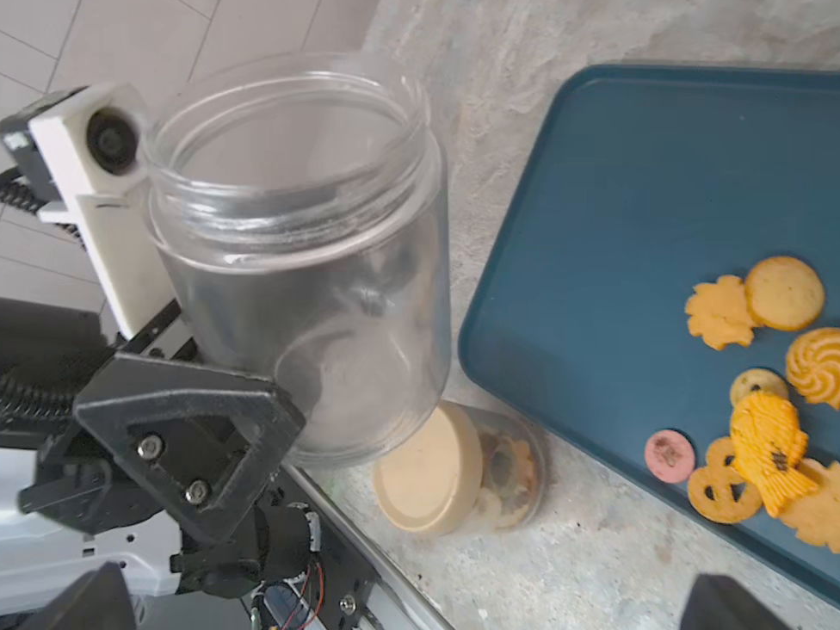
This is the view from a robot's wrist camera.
Looking at the image, how far left or right of the fingertips is the lid seen at (426, 479)?
Answer:
13 millimeters right.
would 430 millimeters of forward travel leave the gripper short of the lid seen at (426, 479)
1) No
2) Yes
Answer:
1
